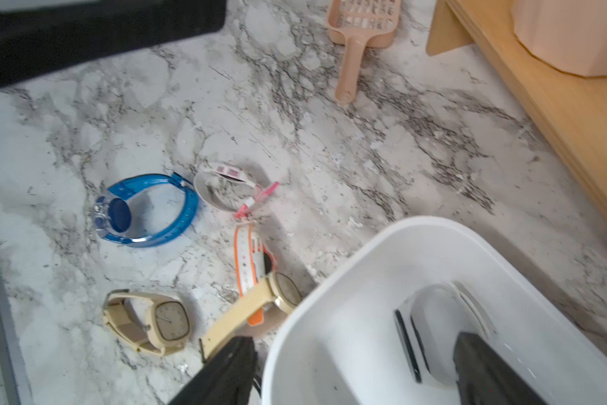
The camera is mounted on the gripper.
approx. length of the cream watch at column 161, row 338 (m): 0.069
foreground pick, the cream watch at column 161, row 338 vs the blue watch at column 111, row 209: cream watch
